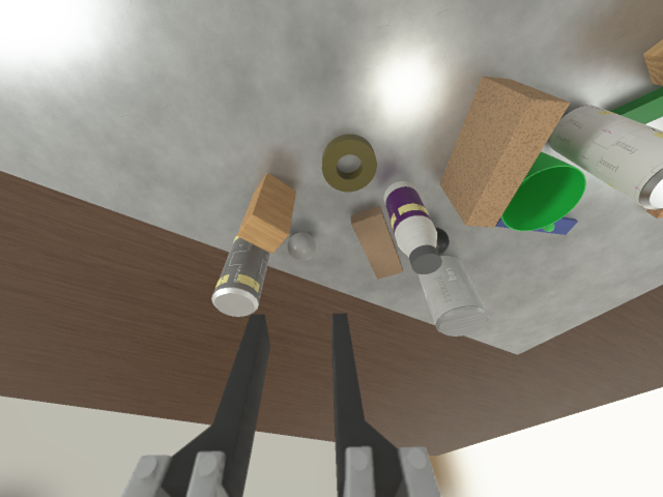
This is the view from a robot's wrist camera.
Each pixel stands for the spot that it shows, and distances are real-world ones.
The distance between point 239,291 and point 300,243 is 5 in.
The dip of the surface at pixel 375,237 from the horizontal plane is 0°.
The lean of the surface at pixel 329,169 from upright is 90°.
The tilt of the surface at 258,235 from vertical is 90°.
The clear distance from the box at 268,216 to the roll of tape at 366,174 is 2 in.
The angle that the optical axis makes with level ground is 48°.
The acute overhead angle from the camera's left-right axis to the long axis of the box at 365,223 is 67°.
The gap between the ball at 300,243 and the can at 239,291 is 1 in.
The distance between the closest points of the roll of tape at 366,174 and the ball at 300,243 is 3 in.
